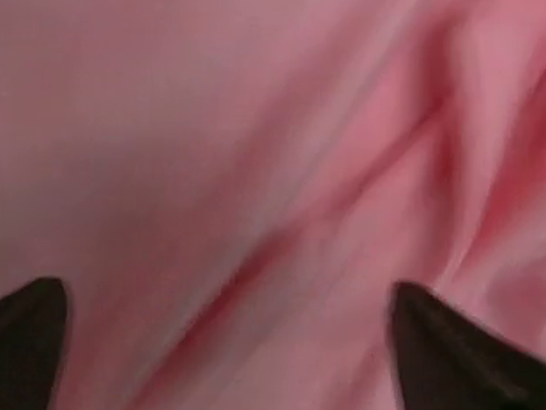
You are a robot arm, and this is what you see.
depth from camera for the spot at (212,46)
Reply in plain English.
It's 0.164 m away.

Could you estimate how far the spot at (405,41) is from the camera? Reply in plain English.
I'd say 0.175 m.

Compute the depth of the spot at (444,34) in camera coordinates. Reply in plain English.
Looks like 0.175 m.

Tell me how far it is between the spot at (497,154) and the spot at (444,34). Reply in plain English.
My estimate is 0.034 m.

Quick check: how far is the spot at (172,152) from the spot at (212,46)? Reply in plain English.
Somewhere around 0.027 m.

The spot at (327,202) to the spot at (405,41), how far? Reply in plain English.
The distance is about 0.045 m.

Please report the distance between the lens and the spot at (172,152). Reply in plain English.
I'd say 0.170 m.

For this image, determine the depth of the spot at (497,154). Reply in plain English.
Its depth is about 0.183 m.

